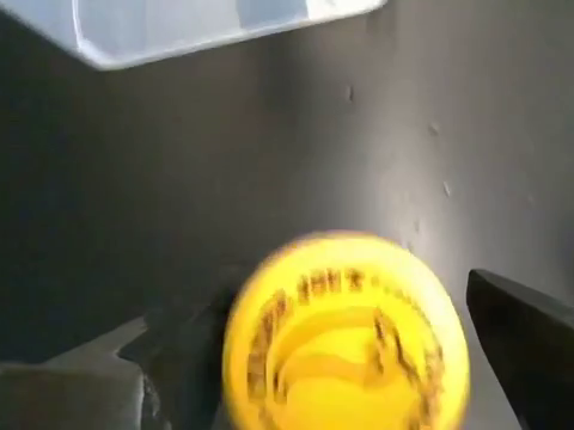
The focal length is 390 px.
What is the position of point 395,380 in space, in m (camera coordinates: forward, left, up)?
(0.072, -0.021, -0.032)

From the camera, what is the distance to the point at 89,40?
219mm

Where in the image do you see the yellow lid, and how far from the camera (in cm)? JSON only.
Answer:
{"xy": [344, 335], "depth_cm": 7.4}

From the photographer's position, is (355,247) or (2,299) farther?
(2,299)

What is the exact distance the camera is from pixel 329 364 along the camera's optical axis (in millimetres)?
74

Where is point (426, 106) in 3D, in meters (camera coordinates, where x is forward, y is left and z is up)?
(0.192, -0.071, 0.055)

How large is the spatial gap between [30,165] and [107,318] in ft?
0.296

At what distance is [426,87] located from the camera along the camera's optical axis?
193mm

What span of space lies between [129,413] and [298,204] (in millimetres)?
142

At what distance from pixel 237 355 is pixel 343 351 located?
2.1cm

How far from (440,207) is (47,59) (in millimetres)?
223

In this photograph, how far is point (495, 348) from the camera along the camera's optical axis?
87mm

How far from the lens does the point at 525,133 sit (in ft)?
0.601

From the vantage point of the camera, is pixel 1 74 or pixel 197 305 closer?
pixel 197 305

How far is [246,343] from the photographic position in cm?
7.7

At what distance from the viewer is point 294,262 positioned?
0.256ft

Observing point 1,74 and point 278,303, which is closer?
point 278,303

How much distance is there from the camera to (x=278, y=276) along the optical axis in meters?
0.078
